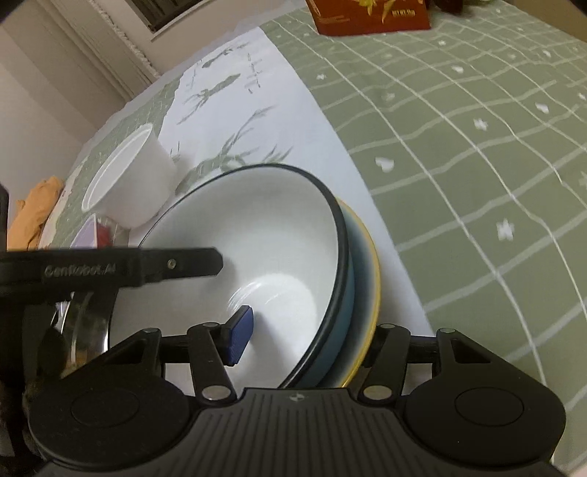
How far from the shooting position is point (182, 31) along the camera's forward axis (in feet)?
4.715

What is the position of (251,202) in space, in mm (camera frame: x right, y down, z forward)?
(-25, -24, 145)

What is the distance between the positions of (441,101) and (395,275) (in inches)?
7.32

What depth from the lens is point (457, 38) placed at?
0.263 m

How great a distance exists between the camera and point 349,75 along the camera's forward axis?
298 millimetres

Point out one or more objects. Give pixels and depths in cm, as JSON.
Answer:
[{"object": "white bowl", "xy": [257, 239], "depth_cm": 15.0}]

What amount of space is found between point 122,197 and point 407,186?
0.970 ft

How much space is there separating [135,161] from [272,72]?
281mm

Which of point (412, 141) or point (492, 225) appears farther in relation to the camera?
point (412, 141)

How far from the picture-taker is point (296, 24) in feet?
1.794

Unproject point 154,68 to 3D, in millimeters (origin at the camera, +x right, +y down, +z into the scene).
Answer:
(-1150, -1437, 1629)

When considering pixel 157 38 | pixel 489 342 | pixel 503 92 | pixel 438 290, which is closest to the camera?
pixel 489 342

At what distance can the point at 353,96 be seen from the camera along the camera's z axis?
0.268 m

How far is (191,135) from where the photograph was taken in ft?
1.299

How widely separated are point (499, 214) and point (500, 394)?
0.463 ft

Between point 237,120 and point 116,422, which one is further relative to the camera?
point 237,120

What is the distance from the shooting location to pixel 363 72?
0.951 feet

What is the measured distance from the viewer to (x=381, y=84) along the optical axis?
26.2 cm
